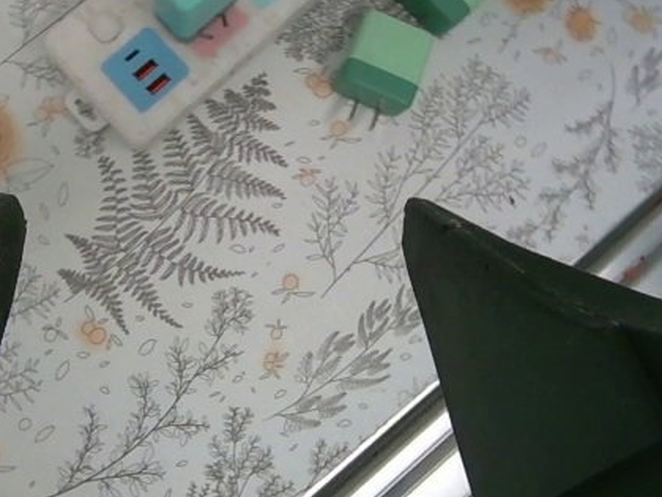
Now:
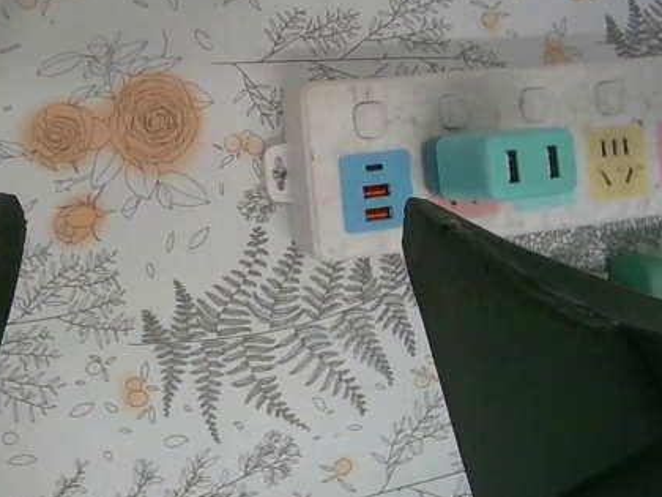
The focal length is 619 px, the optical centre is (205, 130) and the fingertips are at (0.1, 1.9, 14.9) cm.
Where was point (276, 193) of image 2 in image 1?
[93, 125]
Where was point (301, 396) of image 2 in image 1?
[220, 253]
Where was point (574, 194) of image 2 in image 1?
out of view
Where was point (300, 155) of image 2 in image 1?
[77, 86]
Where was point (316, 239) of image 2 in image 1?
[124, 133]
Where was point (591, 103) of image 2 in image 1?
out of view
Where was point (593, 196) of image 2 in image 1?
out of view
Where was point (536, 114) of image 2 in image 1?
out of view
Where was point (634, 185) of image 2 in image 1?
out of view
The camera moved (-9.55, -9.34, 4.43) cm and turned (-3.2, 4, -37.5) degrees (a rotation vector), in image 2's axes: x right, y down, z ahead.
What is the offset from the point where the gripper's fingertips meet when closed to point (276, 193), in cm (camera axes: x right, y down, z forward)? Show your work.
Match in image 1: (93, 125)
Lens distortion: small
Without the rotation = (93, 125) rotated by (3.2, -4, 37.5) degrees = (88, 10)
Parallax in x = 88 − 276 = -188 px
Pixels from centre = 88 − 205 = -117 px
Depth = (focal length × move right − pixels from centre × move ahead) ÷ parallax = (619 × (-9.55) − (-117) × 4.43) ÷ (-188) = (-5911.45 − (-518.31)) ÷ (-188) = -5393.14 ÷ (-188) = 28.7 cm
Right of the camera = (x − centre x) × depth ÷ focal length = (276 − 205) × 28.7 ÷ 619 = 3.3 cm
Down from the camera = (y − centre y) × depth ÷ focal length = (193 − 130) × 28.7 ÷ 619 = 2.9 cm
Offset = (right, down, depth) − fingertips = (3.3, 2.9, 28.7) − (0.1, 1.9, 14.9) = (3.2, 1.0, 13.8) cm
Between the fingers? no
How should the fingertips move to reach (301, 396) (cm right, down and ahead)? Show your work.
Match in image 1: (220, 253)
Lens distortion: small
Without the rotation = (220, 253) rotated by (3.2, -4, 37.5) degrees = (113, 191)
Parallax in y = 191 − 396 = -205 px
Pixels from centre = 191 − 130 = 61 px
Depth = (focal length × move down − pixels from centre × move ahead) ÷ parallax = (619 × (-9.34) − 61 × 4.43) ÷ (-205) = (-5781.46 − 270.23) ÷ (-205) = -6051.69 ÷ (-205) = 29.5 cm
Right of the camera = (x − centre x) × depth ÷ focal length = (301 − 205) × 29.5 ÷ 619 = 4.6 cm
Down from the camera = (y − centre y) × depth ÷ focal length = (396 − 130) × 29.5 ÷ 619 = 12.7 cm
Offset = (right, down, depth) − fingertips = (4.6, 12.7, 29.5) − (0.1, 1.9, 14.9) = (4.5, 10.8, 14.6) cm
Between the fingers? no
